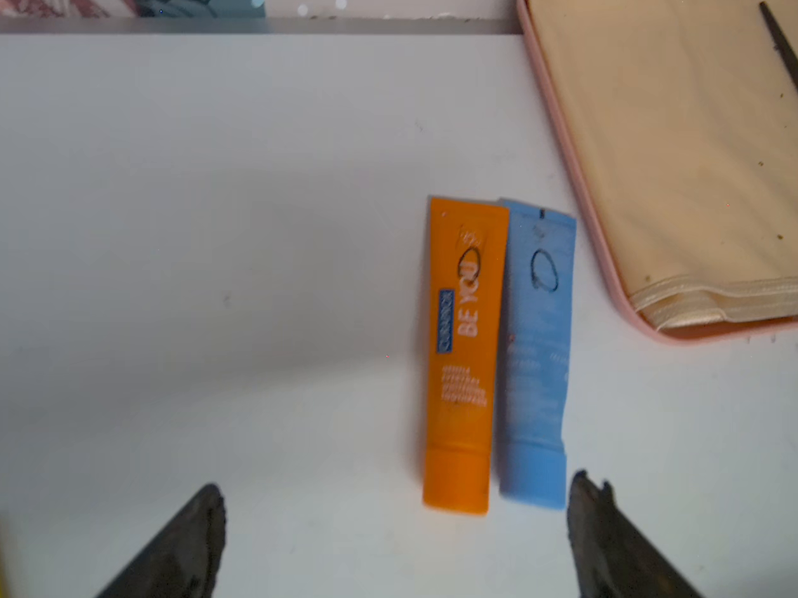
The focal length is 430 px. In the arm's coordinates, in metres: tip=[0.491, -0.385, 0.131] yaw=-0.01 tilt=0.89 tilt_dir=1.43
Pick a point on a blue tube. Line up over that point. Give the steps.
Blue tube: at (535, 345)
Where the gripper would land: (353, 478)
Error right in the image ≈ 0.084 m
Error up in the image ≈ 0.055 m
Image right, in the arm's axes = (cos(yaw), sin(yaw)) = (cos(-0.01), sin(-0.01)) = (1.000, -0.010)
Image up, in the arm's axes = (-sin(yaw), cos(yaw)) = (0.010, 1.000)
Move = error right × image right + error up × image up = 0.084 × (1.000, -0.010) + 0.055 × (0.010, 1.000) = (0.085, 0.054) m
New position = tip + move = (0.491, -0.385) + (0.085, 0.054) = (0.576, -0.331) m
Length of the move = √(0.085² + 0.054²) = 0.101 m
Already lined up (within 0.02 m)? 0.101 ≥ 0.02, so no
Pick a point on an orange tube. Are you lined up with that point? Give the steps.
Orange tube: at (464, 345)
Where the gripper would land: (353, 478)
Error right in the image ≈ 0.048 m
Error up in the image ≈ 0.053 m
Image right, in the arm's axes = (cos(yaw), sin(yaw)) = (cos(-0.01), sin(-0.01)) = (1.000, -0.010)
Image up, in the arm's axes = (-sin(yaw), cos(yaw)) = (0.010, 1.000)
Move = error right × image right + error up × image up = 0.048 × (1.000, -0.010) + 0.053 × (0.010, 1.000) = (0.049, 0.053) m
New position = tip + move = (0.491, -0.385) + (0.049, 0.053) = (0.540, -0.332) m
Length of the move = √(0.049² + 0.053²) = 0.072 m
Lined up (within 0.02 m)? 0.072 ≥ 0.02, so no
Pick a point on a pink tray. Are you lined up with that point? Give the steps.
Pink tray: at (710, 332)
Where the gripper would land: (353, 478)
Error right in the image ≈ 0.195 m
Error up in the image ≈ 0.067 m
Image right, in the arm's axes = (cos(yaw), sin(yaw)) = (cos(-0.01), sin(-0.01)) = (1.000, -0.010)
Image up, in the arm's axes = (-sin(yaw), cos(yaw)) = (0.010, 1.000)
Move = error right × image right + error up × image up = 0.195 × (1.000, -0.010) + 0.067 × (0.010, 1.000) = (0.196, 0.065) m
New position = tip + move = (0.491, -0.385) + (0.196, 0.065) = (0.687, -0.320) m
Length of the move = √(0.196² + 0.065²) = 0.206 m
Lined up (within 0.02 m)? 0.206 ≥ 0.02, so no
